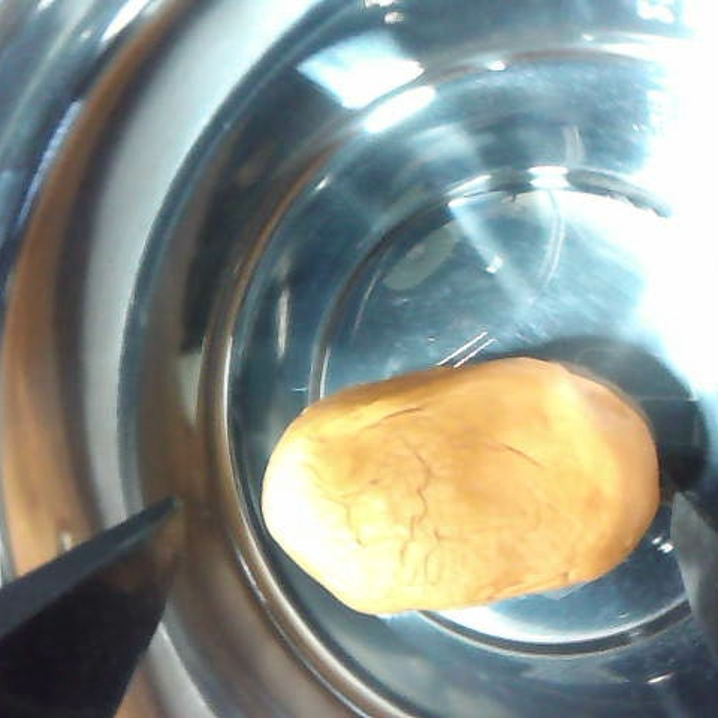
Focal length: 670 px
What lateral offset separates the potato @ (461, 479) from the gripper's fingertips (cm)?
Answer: right 0.5
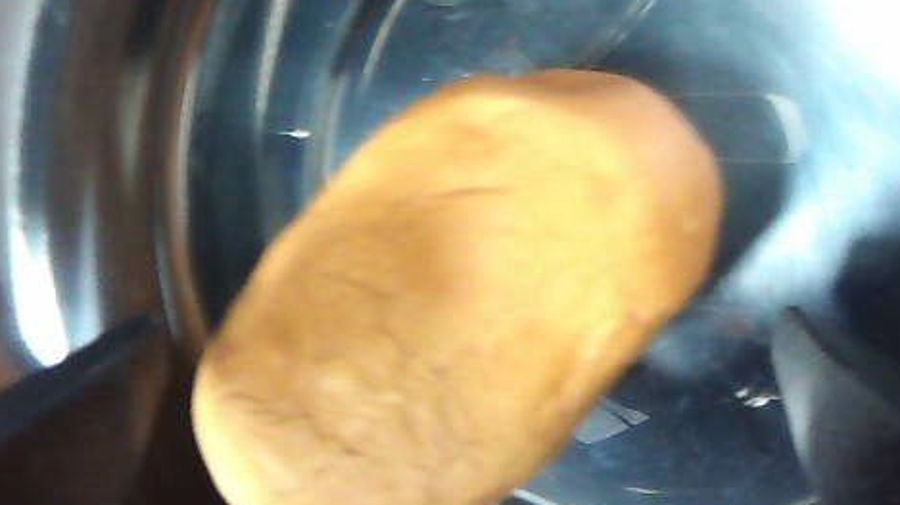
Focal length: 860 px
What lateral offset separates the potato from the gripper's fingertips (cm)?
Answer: left 0.3
